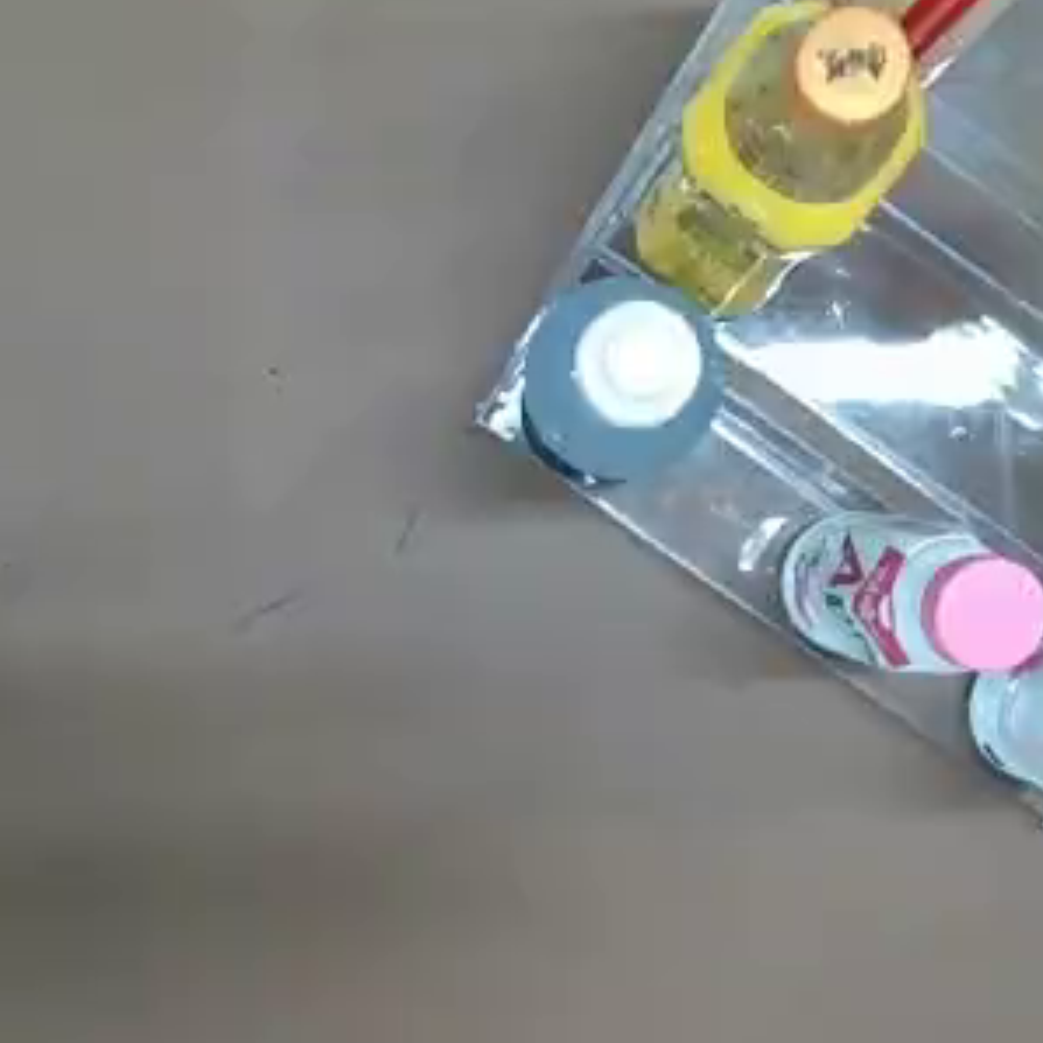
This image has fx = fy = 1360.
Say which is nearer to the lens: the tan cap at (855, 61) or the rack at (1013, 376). The tan cap
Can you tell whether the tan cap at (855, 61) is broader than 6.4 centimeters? No
